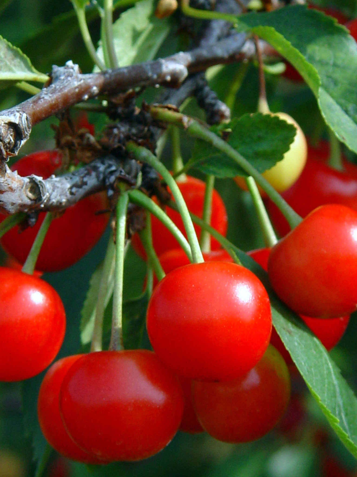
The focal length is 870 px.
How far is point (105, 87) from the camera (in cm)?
15.6
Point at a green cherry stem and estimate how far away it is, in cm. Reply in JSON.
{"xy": [119, 274], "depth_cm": 14.7}
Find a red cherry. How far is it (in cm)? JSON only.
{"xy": [121, 404], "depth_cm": 13.7}
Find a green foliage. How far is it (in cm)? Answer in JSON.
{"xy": [248, 143], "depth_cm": 15.9}
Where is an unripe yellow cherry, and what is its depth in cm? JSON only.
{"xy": [287, 162], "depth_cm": 18.3}
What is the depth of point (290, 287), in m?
0.15
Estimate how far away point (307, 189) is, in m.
0.20
